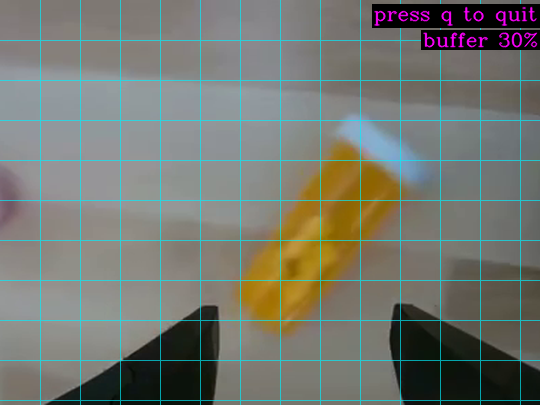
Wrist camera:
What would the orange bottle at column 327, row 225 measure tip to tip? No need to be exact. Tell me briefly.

It's about 71 mm long.

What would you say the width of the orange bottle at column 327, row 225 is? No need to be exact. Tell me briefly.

My estimate is 25 mm.

